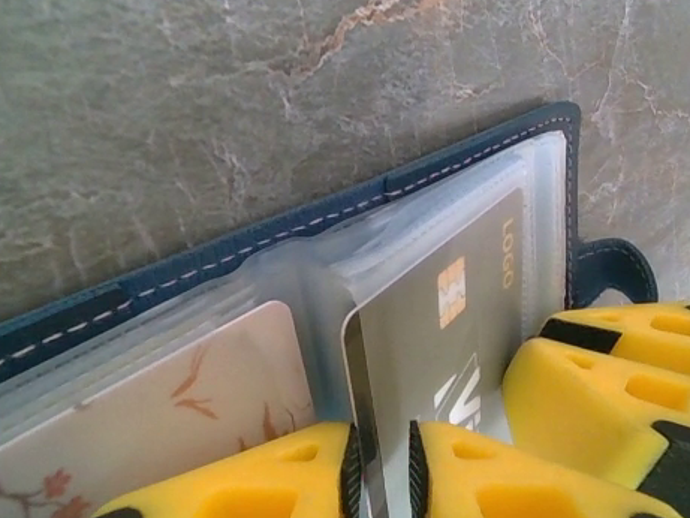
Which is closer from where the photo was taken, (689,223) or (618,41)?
(618,41)

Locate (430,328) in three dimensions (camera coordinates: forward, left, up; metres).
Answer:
(0.098, -0.014, -0.011)

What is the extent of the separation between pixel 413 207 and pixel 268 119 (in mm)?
27

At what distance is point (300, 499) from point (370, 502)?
1.27 inches

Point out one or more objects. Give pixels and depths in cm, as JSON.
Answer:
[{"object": "pale pink floral card", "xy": [130, 403], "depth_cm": 7.2}, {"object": "grey credit card", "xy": [452, 319], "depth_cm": 10.2}]

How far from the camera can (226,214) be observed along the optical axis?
3.35 inches

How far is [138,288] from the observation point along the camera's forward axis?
77 mm

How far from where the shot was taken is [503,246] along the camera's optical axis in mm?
111

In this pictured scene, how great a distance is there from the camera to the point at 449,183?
0.336 feet

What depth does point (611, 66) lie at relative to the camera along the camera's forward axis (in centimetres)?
13.8

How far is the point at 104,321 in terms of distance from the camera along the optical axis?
7.4cm

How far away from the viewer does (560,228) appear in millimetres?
127

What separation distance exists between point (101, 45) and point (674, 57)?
15.2 cm

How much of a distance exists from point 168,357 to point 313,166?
36 millimetres

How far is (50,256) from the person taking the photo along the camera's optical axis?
0.072 meters

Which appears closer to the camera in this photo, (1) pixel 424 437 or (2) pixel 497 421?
(1) pixel 424 437

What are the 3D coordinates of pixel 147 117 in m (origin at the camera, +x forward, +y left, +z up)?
(0.074, 0.025, 0.018)

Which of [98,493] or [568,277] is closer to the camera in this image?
[98,493]
